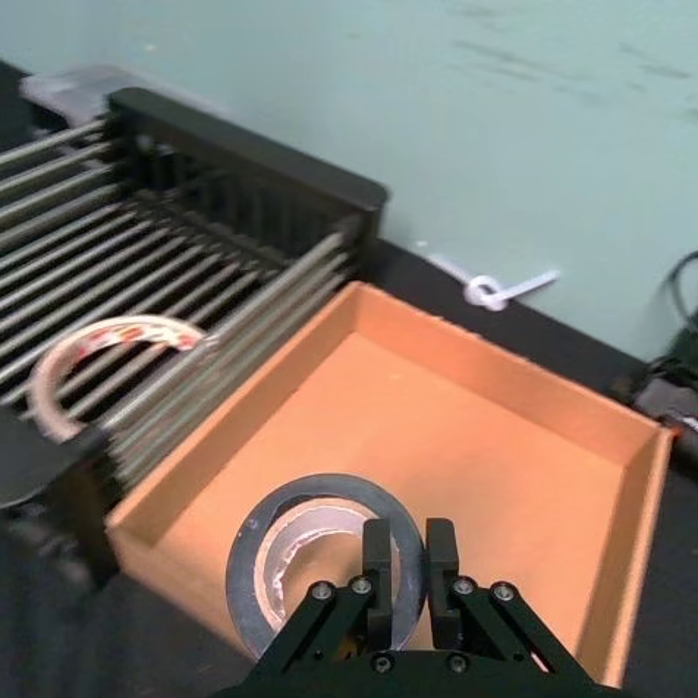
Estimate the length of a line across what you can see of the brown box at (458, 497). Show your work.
Actual size ≈ 21.4 cm
Edge pixels: (184, 442), (650, 537)
Size in the image = sqrt((650 - 184)^2 + (537 - 442)^2) = 476 px
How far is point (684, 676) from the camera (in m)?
0.256
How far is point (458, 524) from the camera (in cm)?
29.4
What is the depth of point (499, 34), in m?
0.338
